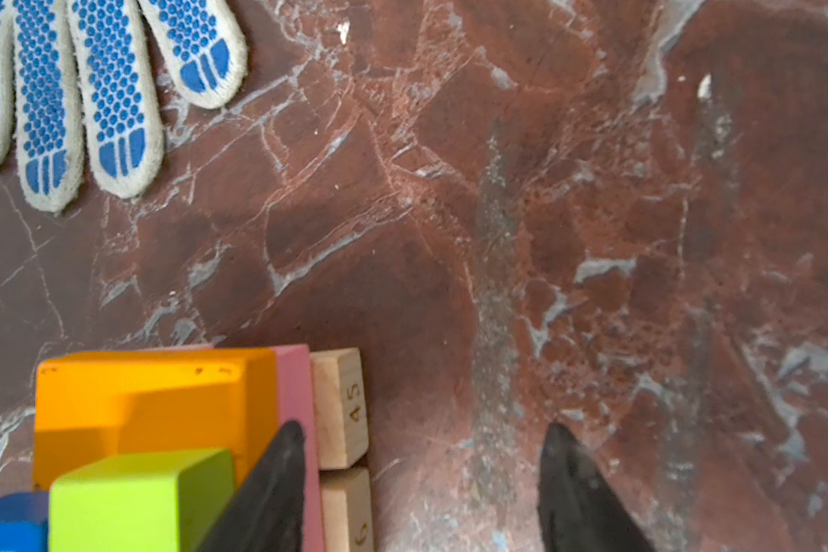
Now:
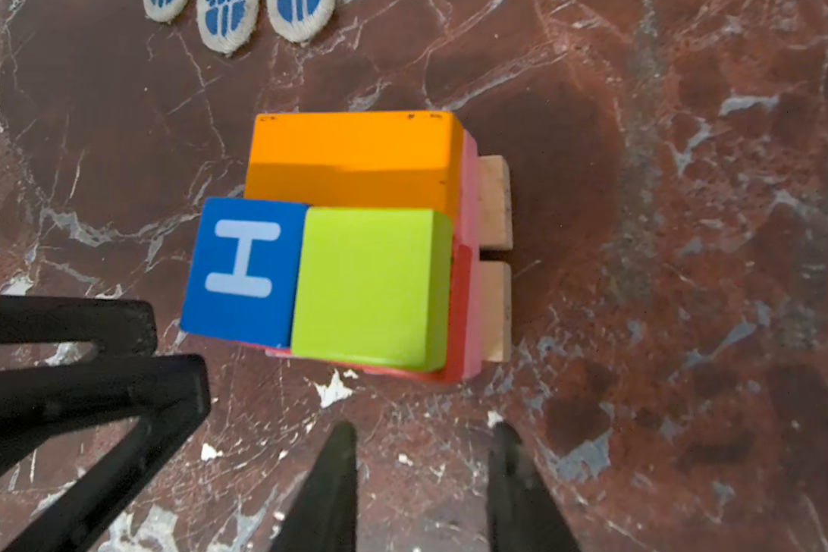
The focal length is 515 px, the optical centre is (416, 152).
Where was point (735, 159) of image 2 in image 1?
[593, 336]
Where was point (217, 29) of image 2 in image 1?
[39, 187]
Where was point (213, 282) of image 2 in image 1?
out of view
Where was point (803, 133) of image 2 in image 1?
[663, 304]
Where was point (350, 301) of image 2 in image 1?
out of view
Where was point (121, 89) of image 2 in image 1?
out of view
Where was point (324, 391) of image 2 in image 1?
out of view
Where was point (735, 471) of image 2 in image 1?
out of view
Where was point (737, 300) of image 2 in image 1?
hidden
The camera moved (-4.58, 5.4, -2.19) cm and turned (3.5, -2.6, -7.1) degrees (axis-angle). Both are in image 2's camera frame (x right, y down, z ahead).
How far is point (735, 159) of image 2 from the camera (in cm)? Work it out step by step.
Same point in image 1: (593, 336)
Lens distortion: small, but non-square pixels can throw off triangulation
Depth ≈ 14.4 cm
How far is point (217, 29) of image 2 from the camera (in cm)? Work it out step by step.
Same point in image 1: (39, 187)
Lens distortion: small
Corrected for the turn = (39, 187) rotated by (-3.5, 2.6, 7.1) degrees = (69, 173)
Parallax in x = 69 - 217 = -148 px
Pixels from centre = 69 - 416 = -347 px
Depth = (focal length · move right - pixels from centre · move ahead) / parallax = (515 · (-4.58) - (-347) · (-2.19)) / (-148) = (-2358.7 - 759.93) / (-148) = -3118.63 / (-148) = 21.1 cm
